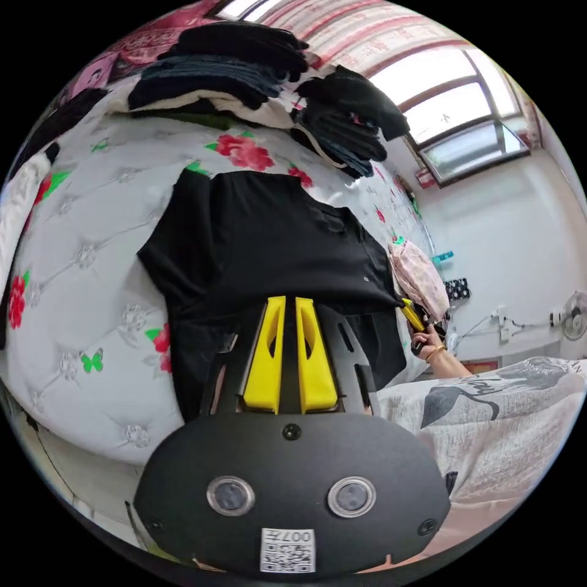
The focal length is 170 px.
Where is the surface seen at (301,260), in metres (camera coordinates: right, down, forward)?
(0.010, -0.067, 0.303)

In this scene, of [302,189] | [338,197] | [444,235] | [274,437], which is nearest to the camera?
[274,437]

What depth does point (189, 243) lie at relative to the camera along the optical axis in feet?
0.648

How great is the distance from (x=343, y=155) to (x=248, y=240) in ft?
1.837

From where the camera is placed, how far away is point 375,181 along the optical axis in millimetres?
820

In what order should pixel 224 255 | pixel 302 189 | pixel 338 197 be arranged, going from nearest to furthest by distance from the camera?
pixel 224 255, pixel 302 189, pixel 338 197

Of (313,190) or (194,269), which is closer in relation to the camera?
(194,269)

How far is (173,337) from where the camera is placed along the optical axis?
0.559 feet

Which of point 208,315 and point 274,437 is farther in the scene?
point 208,315

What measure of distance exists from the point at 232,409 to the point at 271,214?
12.15 inches

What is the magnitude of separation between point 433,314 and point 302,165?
711 millimetres

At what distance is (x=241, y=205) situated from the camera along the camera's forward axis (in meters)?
0.255

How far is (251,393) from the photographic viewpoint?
62 mm

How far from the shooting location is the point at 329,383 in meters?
0.067

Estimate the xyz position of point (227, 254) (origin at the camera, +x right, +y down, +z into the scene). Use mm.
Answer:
(-96, -62, 230)

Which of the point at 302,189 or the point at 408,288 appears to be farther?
the point at 408,288

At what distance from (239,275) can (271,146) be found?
39.1 cm

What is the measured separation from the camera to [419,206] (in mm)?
1623

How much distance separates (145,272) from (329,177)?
564 mm

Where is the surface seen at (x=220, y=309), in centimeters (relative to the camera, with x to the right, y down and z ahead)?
(-9.6, 1.3, 21.0)

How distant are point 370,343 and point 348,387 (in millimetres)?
351

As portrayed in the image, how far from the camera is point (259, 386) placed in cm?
6.5

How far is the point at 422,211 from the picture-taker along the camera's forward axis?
5.274 ft
